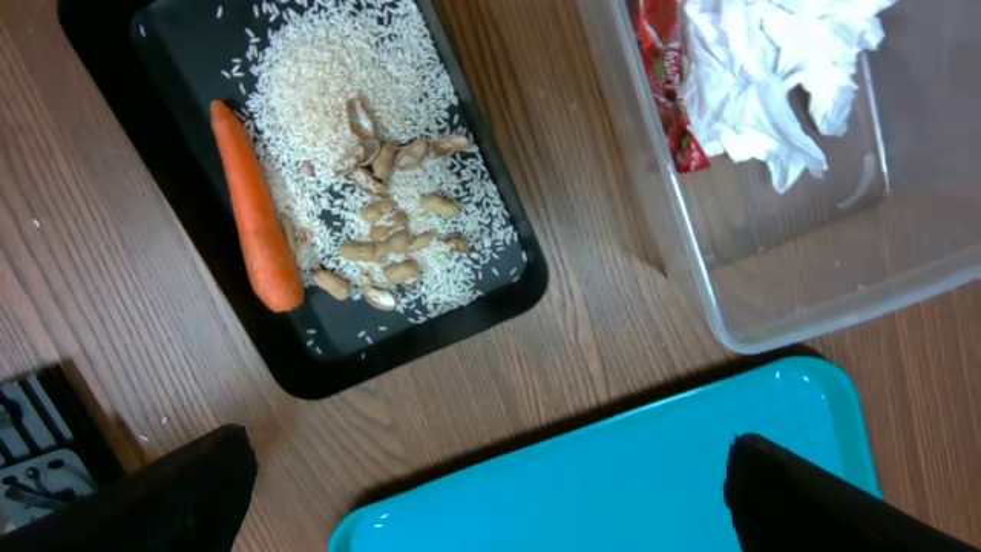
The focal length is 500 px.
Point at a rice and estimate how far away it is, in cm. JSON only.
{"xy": [373, 62], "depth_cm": 30.2}
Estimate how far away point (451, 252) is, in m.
0.33
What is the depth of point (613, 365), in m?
0.36
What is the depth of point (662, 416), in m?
0.37
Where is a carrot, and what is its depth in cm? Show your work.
Location: (270, 261)
Endpoints: (215, 100), (286, 311)
Size in the image = √((286 − 215)² + (311 − 100)²) = 223 px
True size ≈ 13.5 cm
Depth = focal length × true size ÷ size in the image = 500 × 13.5 ÷ 223 = 30.3 cm
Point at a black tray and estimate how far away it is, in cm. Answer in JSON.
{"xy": [158, 100], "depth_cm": 30.2}
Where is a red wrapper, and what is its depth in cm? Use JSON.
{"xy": [690, 161], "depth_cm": 27.2}
